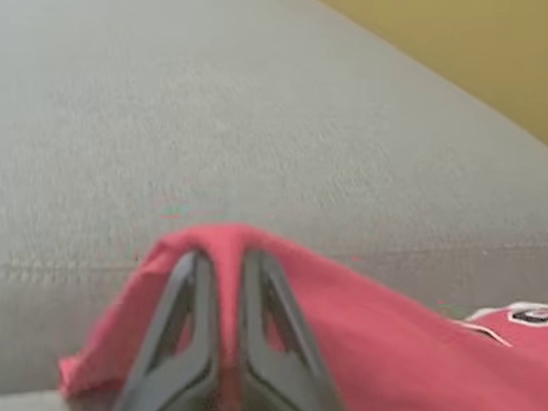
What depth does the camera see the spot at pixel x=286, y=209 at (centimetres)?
41.7 centimetres.

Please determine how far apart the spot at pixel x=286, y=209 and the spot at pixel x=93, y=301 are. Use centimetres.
13.5 centimetres.

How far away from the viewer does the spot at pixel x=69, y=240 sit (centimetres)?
35.9 centimetres.

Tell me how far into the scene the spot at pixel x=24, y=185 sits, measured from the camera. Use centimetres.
38.5 centimetres.

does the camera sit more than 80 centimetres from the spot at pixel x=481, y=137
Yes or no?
No.

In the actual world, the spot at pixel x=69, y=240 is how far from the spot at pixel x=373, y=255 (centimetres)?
18.7 centimetres.

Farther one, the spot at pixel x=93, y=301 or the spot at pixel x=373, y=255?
The spot at pixel x=373, y=255.

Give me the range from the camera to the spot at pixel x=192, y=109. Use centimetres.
48.8 centimetres.

